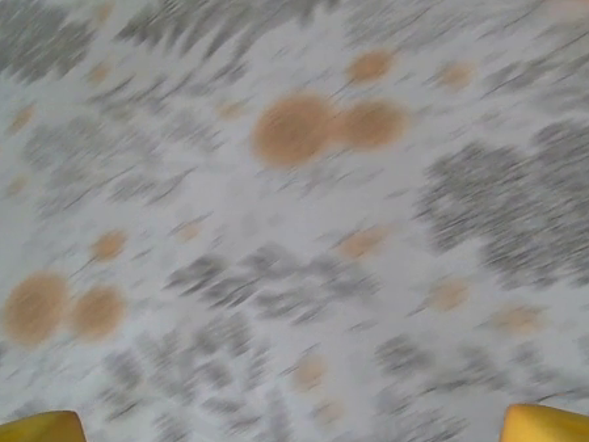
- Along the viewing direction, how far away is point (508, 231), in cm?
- 22.6 centimetres
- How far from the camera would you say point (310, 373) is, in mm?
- 223 millimetres
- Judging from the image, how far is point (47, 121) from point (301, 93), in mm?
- 175 millimetres
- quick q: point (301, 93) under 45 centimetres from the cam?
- yes
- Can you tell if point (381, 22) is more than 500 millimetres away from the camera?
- no
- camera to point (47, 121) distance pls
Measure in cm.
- 33.9 centimetres
